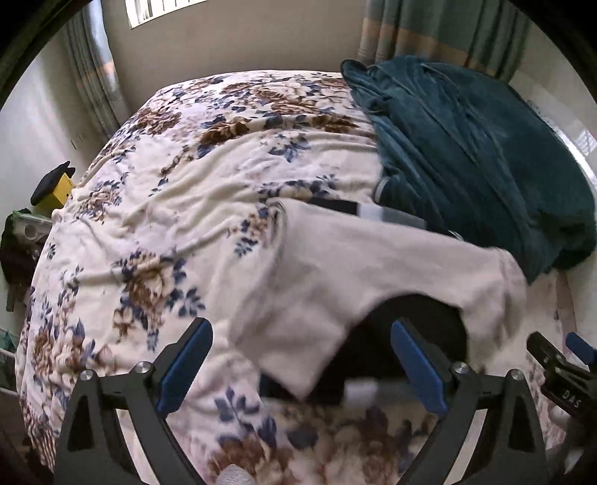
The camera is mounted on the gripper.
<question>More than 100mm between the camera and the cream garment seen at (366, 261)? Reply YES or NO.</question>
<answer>YES</answer>
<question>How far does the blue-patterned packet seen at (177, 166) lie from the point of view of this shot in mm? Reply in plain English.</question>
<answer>I can't find the blue-patterned packet in this picture.</answer>
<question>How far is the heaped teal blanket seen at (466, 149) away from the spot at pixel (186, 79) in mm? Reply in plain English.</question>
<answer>They're about 1456mm apart.</answer>
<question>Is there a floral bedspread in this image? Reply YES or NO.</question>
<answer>YES</answer>
